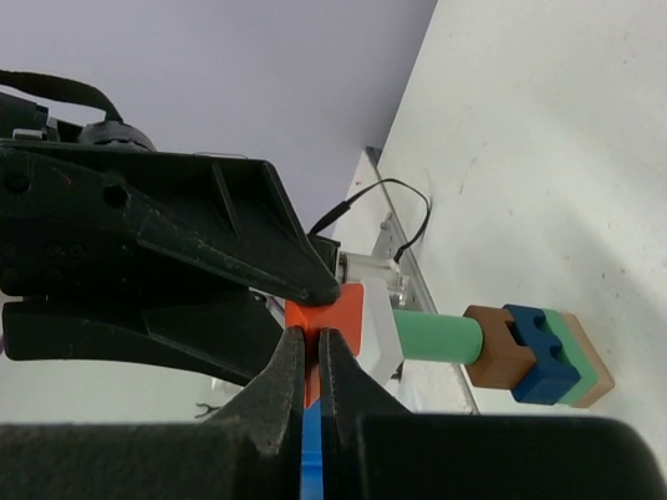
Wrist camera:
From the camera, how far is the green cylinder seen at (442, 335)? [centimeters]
I'd say 29.2 centimeters.
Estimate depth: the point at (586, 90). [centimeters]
Close to 37.5 centimeters.
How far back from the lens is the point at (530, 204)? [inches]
It's roughly 16.4 inches from the lens.
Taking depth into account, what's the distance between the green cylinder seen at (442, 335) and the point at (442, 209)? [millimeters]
approx 293 millimeters
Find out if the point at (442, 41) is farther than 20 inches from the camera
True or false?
True.
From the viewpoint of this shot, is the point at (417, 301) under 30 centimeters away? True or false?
False.
